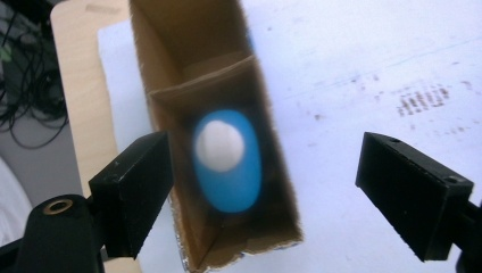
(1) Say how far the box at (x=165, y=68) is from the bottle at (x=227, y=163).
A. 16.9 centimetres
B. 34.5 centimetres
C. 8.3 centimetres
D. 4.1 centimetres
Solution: A. 16.9 centimetres
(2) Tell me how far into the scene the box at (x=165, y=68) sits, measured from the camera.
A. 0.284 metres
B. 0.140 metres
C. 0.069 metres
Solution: A. 0.284 metres
